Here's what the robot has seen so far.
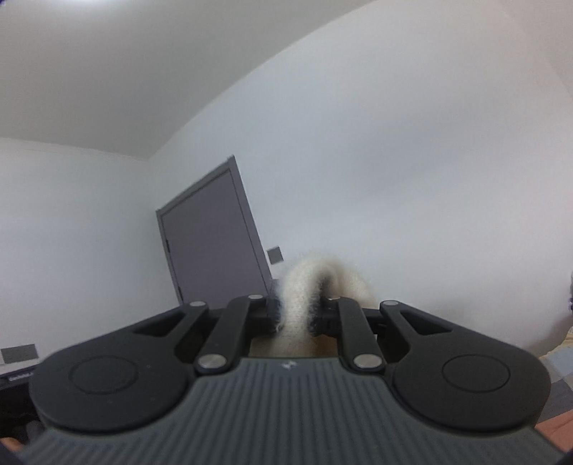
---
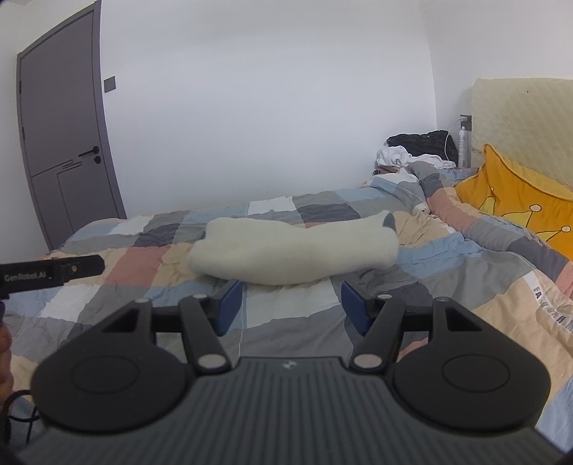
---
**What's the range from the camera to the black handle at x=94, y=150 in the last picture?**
The black handle at x=94, y=150 in the last picture sits 51.9in from the camera.

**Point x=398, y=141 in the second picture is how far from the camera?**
From the look of it, point x=398, y=141 in the second picture is 56.1in from the camera.

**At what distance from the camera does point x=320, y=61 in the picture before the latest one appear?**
Point x=320, y=61 in the picture before the latest one is at a depth of 51.7in.

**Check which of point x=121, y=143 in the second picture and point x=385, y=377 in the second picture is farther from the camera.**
Of point x=121, y=143 in the second picture and point x=385, y=377 in the second picture, the one with the larger depth is point x=121, y=143 in the second picture.

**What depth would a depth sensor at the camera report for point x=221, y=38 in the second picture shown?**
The range from the camera to point x=221, y=38 in the second picture shown is 47.2in.

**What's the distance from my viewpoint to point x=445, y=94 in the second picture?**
In camera coordinates, point x=445, y=94 in the second picture has a depth of 52.9in.

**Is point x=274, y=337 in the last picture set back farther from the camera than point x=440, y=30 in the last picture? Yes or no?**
No.

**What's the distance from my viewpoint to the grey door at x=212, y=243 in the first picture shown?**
From the look of it, the grey door at x=212, y=243 in the first picture shown is 69.9in from the camera.

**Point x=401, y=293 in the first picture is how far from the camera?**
The distance from the camera to point x=401, y=293 in the first picture is 47.7in.

